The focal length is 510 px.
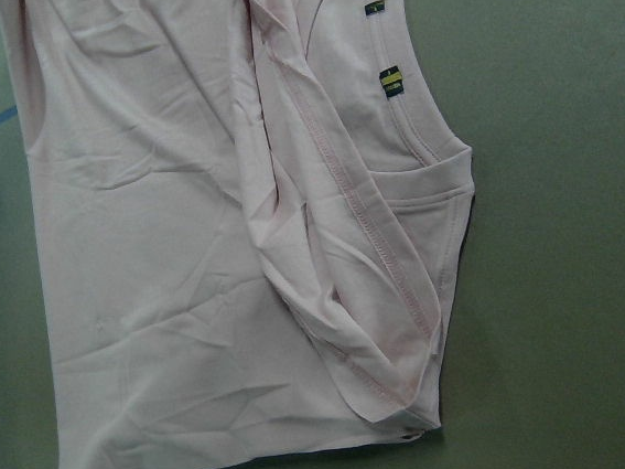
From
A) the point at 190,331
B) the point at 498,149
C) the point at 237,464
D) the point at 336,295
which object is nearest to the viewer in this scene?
the point at 498,149

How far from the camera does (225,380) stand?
1.096 ft

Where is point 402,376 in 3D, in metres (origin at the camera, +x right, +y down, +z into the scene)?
(0.050, 0.078, 0.279)

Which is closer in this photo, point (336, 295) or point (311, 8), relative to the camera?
point (336, 295)

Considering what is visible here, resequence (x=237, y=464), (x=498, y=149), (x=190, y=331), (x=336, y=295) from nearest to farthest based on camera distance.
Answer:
(x=498, y=149), (x=336, y=295), (x=237, y=464), (x=190, y=331)

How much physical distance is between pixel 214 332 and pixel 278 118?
0.488 feet

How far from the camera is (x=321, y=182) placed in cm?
31.6

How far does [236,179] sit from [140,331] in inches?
5.27

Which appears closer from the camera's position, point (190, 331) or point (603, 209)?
point (603, 209)

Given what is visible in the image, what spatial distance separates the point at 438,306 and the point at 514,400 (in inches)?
2.33

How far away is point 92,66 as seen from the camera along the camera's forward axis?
1.435ft

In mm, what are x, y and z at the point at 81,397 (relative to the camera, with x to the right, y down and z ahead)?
(-179, 126, 394)

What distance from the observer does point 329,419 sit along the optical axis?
0.972ft

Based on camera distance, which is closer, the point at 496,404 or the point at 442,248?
the point at 496,404

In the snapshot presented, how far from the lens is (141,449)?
0.358m

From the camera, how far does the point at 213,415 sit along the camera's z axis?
0.335 metres

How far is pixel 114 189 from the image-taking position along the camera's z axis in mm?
407

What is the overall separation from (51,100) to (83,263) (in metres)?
0.157

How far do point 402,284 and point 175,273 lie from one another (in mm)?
169

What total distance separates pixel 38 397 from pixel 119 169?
205mm

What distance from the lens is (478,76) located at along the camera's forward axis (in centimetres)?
27.9

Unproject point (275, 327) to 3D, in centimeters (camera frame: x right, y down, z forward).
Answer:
(-2.4, 5.8, 32.1)

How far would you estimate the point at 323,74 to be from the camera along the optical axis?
0.326 metres
